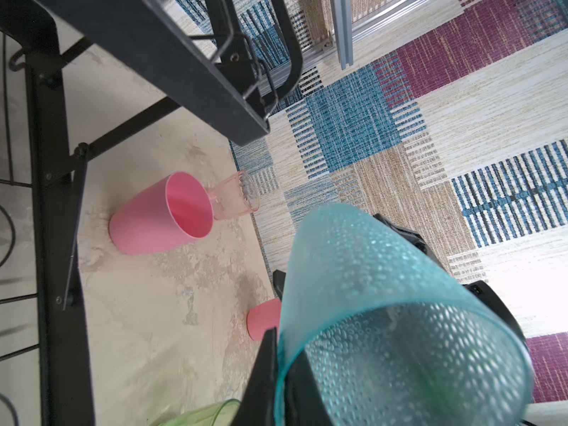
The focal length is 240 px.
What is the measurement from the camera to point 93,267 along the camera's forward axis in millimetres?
259

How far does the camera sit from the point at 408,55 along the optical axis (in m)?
0.587

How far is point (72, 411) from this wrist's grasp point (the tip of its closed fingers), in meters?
0.187

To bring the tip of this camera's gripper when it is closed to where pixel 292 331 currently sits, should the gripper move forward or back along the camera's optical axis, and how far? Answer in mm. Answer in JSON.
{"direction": "back", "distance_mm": 19}

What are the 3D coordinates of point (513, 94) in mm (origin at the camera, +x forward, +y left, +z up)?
(524, -506, 245)

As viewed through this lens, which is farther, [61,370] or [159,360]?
[159,360]

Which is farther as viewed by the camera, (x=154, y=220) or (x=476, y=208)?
(x=476, y=208)

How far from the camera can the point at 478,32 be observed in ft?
1.778

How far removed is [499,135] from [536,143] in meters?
0.067

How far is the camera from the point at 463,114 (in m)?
0.554

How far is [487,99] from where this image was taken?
1.766 feet

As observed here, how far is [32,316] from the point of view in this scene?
0.202m

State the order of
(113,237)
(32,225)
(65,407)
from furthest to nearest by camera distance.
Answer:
(113,237) > (32,225) > (65,407)

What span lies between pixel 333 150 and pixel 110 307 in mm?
567

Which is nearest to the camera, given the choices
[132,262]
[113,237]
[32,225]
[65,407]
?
[65,407]

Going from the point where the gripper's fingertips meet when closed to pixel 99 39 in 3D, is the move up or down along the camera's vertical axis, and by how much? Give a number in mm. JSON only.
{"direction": "up", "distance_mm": 90}

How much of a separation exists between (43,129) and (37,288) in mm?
131

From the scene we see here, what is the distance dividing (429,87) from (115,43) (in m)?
0.693

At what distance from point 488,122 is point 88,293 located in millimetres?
776

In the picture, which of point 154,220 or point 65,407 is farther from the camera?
point 154,220

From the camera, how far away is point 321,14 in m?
0.536

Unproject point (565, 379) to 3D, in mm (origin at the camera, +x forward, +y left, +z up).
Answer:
(518, -589, -325)

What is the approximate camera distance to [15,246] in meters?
0.204

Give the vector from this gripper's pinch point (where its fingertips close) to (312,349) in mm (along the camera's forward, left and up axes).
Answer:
(21, -16, -13)

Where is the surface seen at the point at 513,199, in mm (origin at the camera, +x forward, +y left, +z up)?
(528, -505, 29)

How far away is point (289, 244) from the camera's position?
694mm

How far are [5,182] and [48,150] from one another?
47mm
